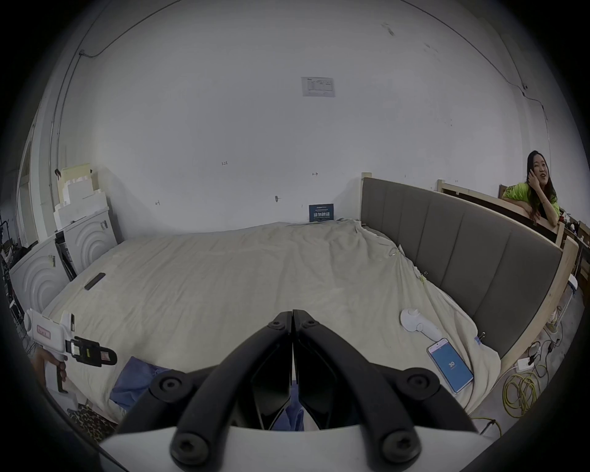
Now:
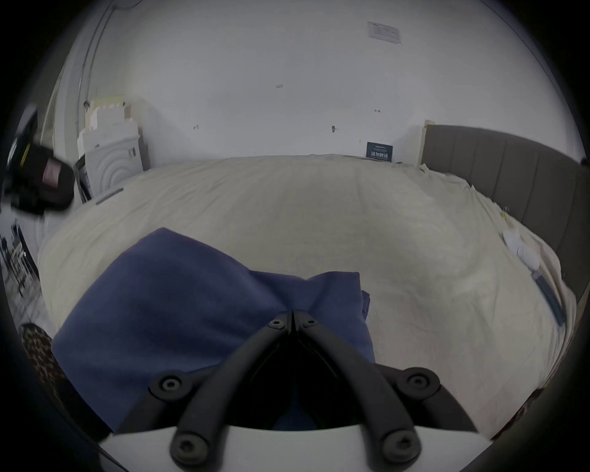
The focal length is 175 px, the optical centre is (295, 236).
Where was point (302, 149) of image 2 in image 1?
[252, 220]
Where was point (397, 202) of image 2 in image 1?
[304, 303]
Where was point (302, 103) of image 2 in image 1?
[246, 177]
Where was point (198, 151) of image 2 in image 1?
[163, 226]
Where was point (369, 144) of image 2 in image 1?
[310, 207]
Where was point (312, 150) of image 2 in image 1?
[261, 220]
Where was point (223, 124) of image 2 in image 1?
[181, 201]
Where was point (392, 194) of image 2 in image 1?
[304, 293]
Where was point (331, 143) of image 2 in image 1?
[276, 211]
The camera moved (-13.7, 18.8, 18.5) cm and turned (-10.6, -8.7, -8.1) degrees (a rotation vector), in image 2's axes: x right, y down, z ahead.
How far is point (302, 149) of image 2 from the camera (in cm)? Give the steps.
Same point in image 1: (252, 220)
Lens distortion: too large to triangulate
Depth ≈ 103.9 cm
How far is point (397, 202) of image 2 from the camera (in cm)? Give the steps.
Same point in image 1: (304, 303)
Lens distortion: too large to triangulate
Depth ≈ 33.3 cm
